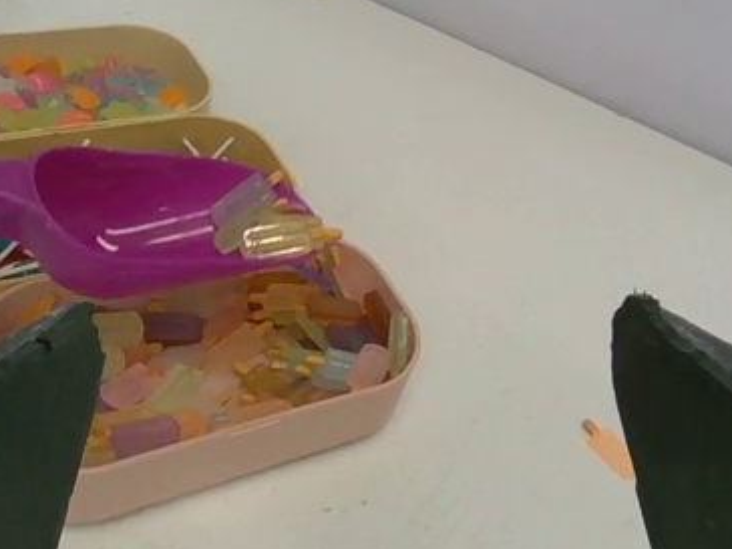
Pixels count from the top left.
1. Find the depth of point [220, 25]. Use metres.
0.649 metres.
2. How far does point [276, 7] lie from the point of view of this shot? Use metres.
0.690 metres, roughly.
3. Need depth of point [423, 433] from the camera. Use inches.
Approximately 16.4 inches.
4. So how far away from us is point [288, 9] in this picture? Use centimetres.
It's roughly 69.4 centimetres from the lens.
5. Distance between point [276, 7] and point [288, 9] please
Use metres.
0.010 metres
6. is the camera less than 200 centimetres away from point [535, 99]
Yes.
